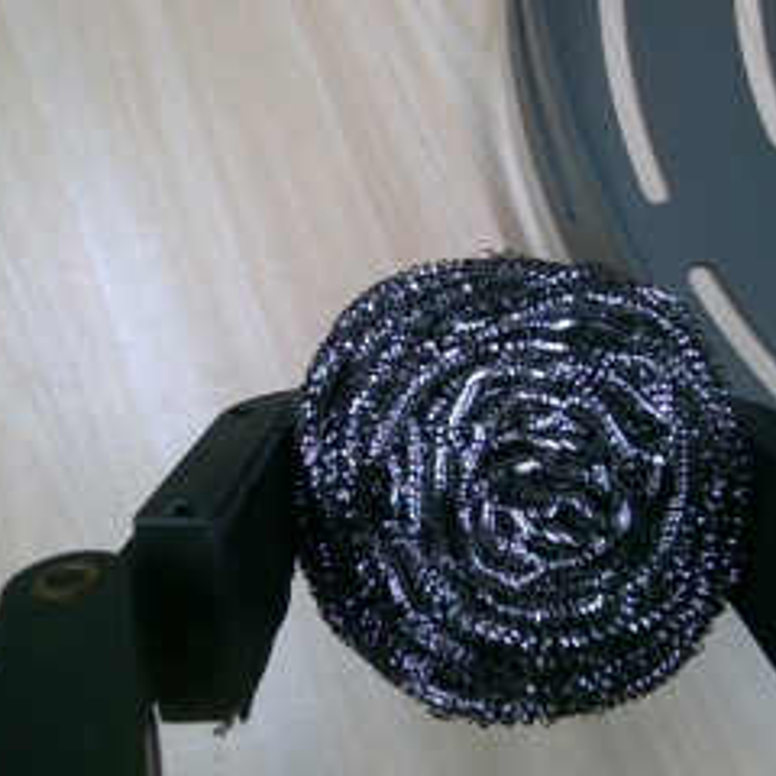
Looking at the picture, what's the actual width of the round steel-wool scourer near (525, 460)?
Looks like 5.3cm.
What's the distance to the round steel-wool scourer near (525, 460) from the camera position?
I'd say 7.9cm.
